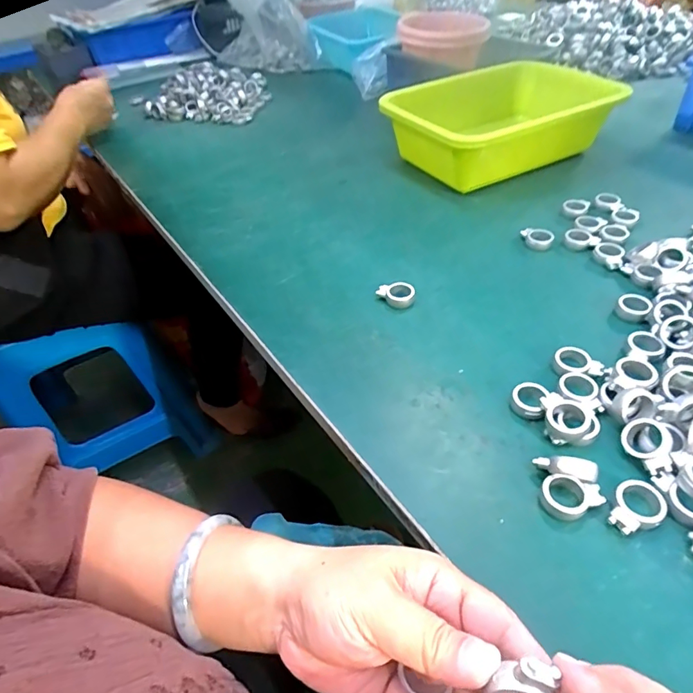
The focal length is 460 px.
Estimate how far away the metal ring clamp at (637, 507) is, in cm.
26.2
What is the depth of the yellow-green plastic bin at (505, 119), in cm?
59.5
